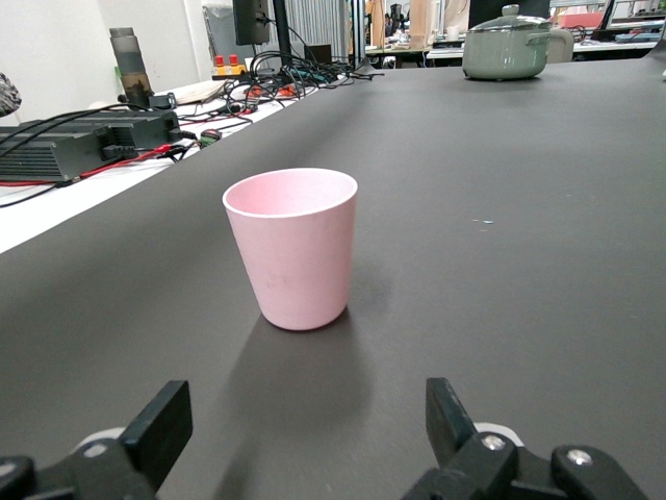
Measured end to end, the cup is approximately 10.3 centimeters.
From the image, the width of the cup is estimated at 6.5 centimeters.
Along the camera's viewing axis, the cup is 21.1 centimeters out.
